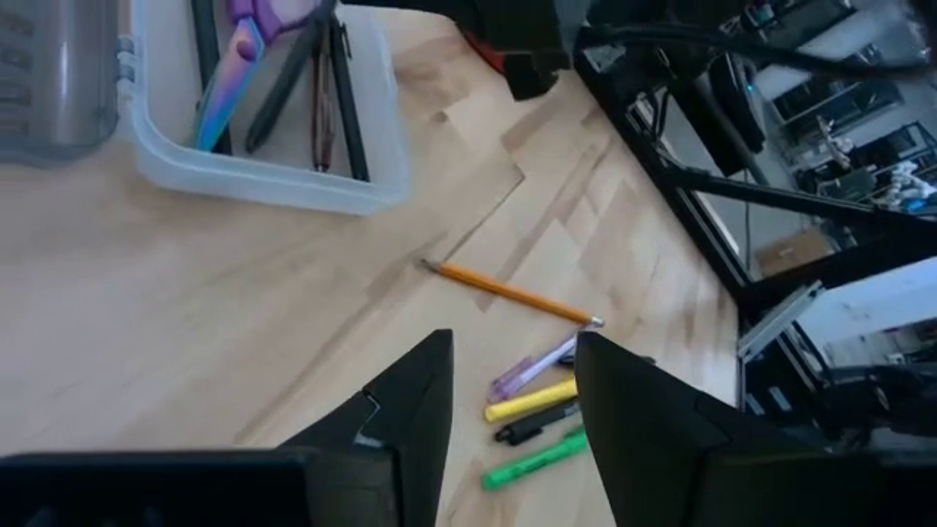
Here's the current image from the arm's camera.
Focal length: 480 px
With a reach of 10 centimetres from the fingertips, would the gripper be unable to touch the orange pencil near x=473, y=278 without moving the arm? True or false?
True.
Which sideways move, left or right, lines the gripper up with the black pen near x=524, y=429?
Right.
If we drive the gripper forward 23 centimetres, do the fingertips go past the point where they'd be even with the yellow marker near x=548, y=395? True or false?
True.
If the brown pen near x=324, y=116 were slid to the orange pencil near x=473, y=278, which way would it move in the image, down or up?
Down.
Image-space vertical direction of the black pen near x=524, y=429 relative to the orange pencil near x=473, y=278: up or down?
Down.
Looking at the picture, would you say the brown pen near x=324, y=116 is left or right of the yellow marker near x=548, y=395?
Left.
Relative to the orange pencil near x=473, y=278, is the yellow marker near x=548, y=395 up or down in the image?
Down.
